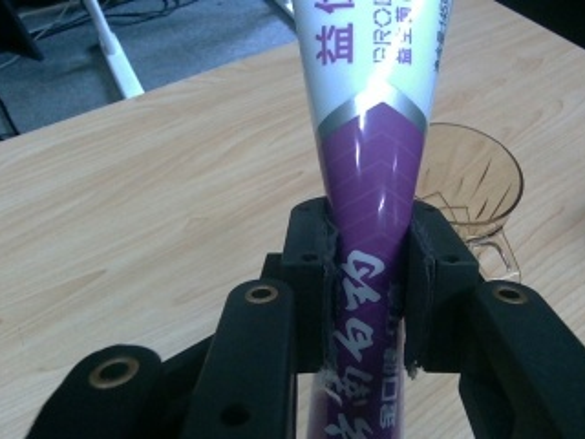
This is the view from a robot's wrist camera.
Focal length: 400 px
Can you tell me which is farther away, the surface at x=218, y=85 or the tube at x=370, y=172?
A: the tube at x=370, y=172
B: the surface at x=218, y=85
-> B
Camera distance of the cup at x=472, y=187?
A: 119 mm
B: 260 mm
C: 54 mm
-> B
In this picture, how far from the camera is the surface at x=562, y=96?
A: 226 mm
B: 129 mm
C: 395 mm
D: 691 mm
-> C
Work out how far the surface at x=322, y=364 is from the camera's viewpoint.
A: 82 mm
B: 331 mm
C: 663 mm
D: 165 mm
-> A
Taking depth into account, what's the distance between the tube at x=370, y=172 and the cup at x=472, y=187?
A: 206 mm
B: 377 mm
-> A
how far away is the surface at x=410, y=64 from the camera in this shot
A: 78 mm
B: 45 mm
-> A
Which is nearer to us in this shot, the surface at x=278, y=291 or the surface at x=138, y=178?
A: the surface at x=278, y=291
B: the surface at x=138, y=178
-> A
